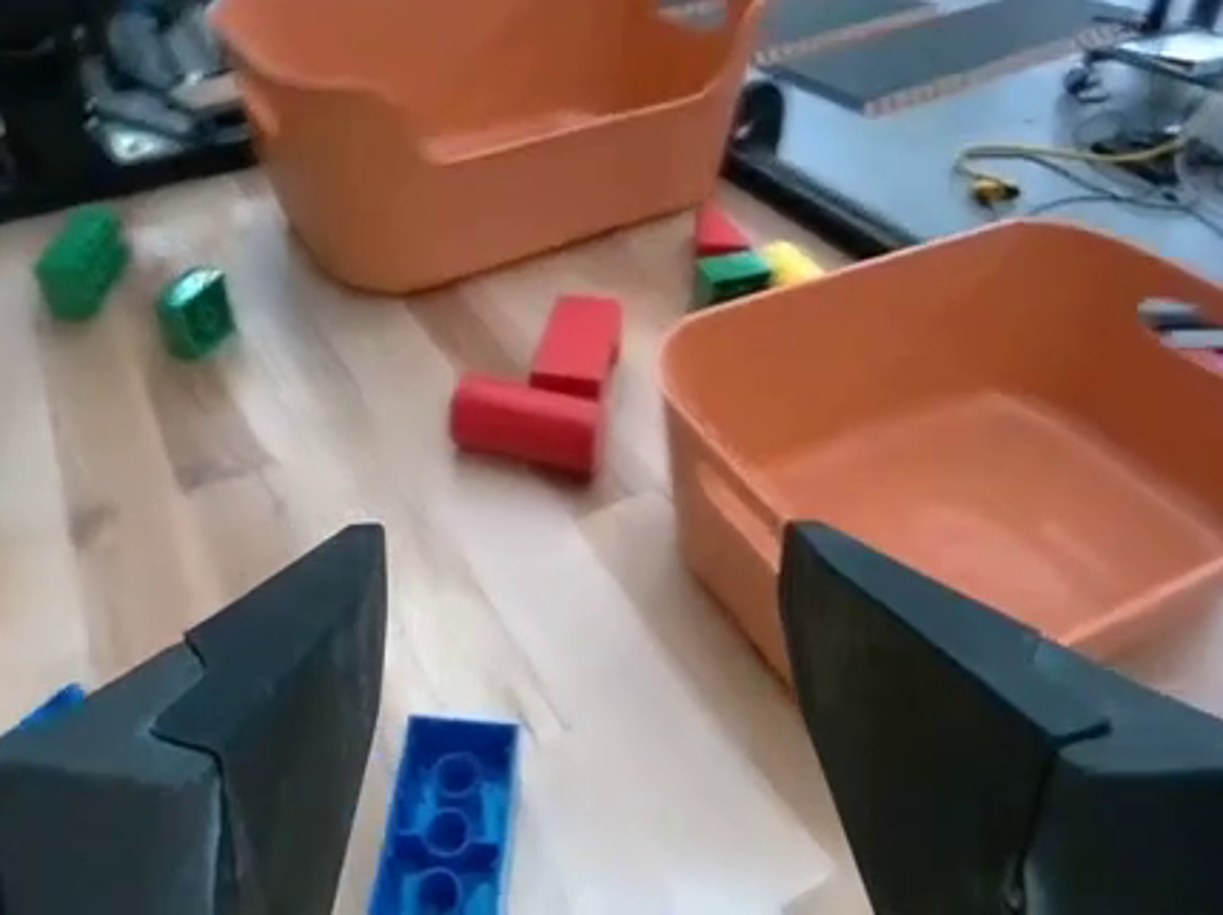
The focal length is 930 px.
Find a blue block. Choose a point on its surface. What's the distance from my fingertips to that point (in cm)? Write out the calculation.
Where the fingertips would meet: pixel (577, 568), depth ≈ 10.9 cm
Blue block: pixel (440, 810), depth ≈ 24.4 cm
Forward = object depth - fingertip depth = 24.4 - 10.9 = 13.5 cm
Right of the fingertips ≈ -2.3 cm
Down from the fingertips ≈ 8.8 cm
Distance = sqrt(forward^2 + right^2 + down^2) = sqrt(13.5^2 + (-2.3)^2 + 8.8^2) = 16.3 cm
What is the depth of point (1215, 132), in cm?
269.6
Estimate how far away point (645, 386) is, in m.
0.42
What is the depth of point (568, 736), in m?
0.28
